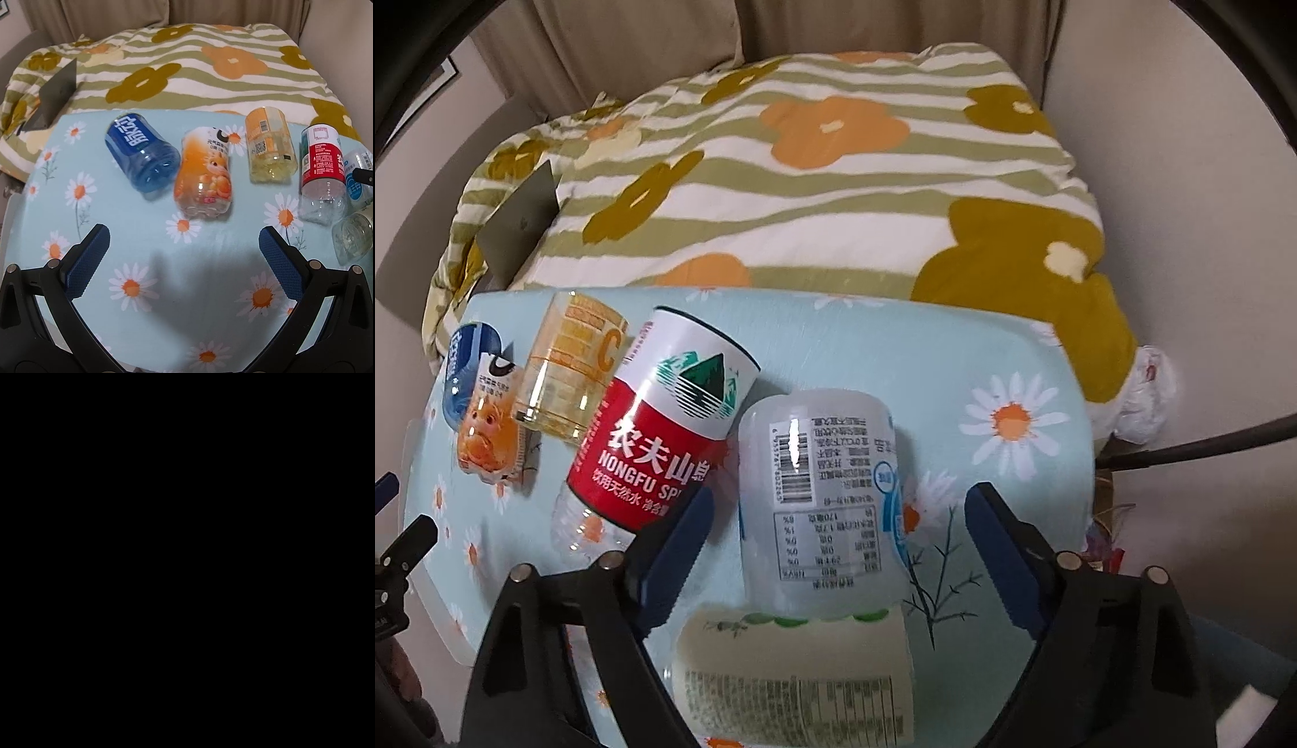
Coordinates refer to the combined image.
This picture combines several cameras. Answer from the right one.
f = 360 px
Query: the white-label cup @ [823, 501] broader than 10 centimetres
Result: nope
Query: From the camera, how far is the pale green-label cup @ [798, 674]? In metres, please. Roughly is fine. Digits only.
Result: 0.08
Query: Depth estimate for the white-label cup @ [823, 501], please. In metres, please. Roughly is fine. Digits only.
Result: 0.10
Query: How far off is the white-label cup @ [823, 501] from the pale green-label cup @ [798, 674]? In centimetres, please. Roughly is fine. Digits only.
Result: 6
